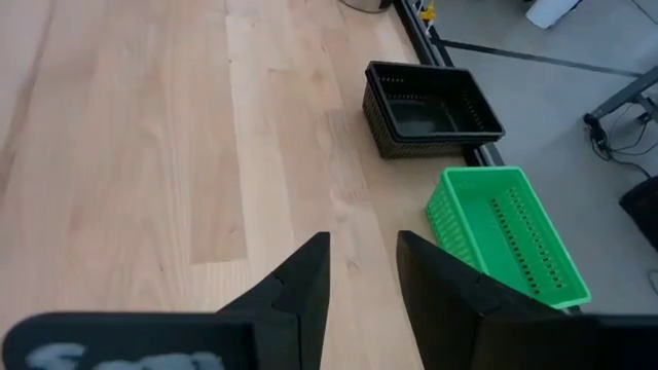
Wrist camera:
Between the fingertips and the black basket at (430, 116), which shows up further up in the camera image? the black basket at (430, 116)
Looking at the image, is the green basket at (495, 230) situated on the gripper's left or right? right
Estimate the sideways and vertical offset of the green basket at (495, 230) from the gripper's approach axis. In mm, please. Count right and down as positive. [182, 129]
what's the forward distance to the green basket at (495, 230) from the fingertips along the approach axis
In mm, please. 251
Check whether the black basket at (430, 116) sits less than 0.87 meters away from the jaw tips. yes
